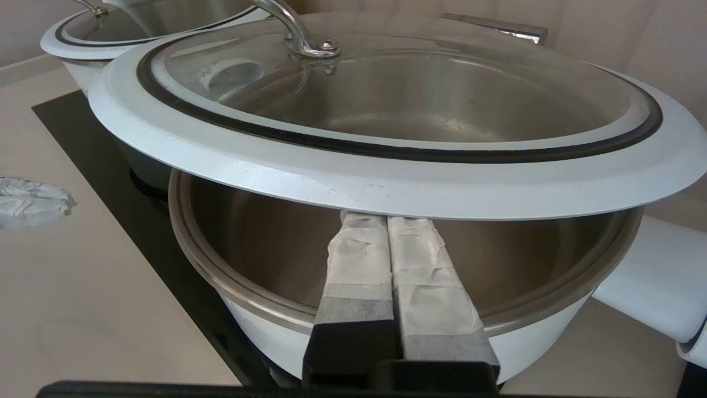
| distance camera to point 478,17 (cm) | 42.8 |
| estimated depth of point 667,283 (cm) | 19.1 |
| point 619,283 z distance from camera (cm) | 19.8 |
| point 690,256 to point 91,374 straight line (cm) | 40.3 |
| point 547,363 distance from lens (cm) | 25.2 |
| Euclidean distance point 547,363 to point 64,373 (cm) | 35.8 |
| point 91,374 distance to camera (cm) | 26.6 |
